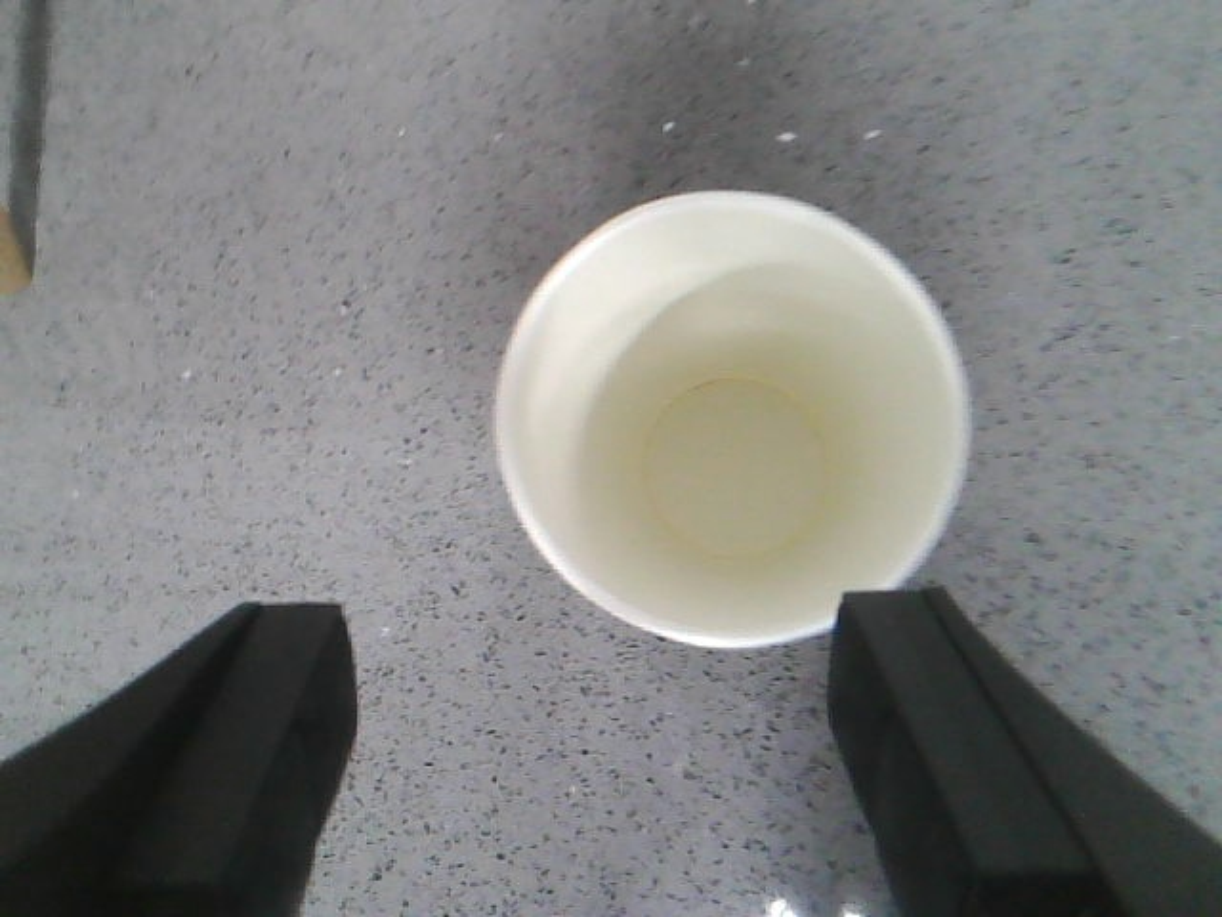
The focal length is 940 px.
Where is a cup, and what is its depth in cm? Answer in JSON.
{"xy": [732, 392], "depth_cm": 28.5}
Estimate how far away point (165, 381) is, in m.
0.333
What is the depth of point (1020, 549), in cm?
28.5
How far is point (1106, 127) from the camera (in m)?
0.303
